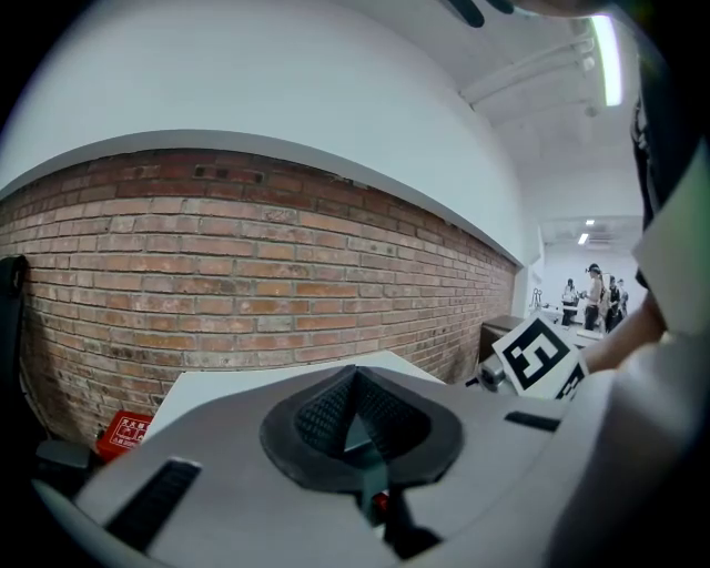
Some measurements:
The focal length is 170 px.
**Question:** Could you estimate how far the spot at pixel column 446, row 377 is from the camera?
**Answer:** Its depth is about 106.5cm.

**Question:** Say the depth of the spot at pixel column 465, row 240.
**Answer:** About 102.7cm.

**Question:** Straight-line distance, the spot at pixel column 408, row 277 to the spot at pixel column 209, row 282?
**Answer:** About 77.5cm apart.

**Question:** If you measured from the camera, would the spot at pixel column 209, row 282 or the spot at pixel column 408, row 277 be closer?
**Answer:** Looks like the spot at pixel column 209, row 282.

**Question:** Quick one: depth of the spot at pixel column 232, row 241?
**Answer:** It's 42.3cm away.

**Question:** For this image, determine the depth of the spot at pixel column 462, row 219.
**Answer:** The spot at pixel column 462, row 219 sits about 76.4cm away.

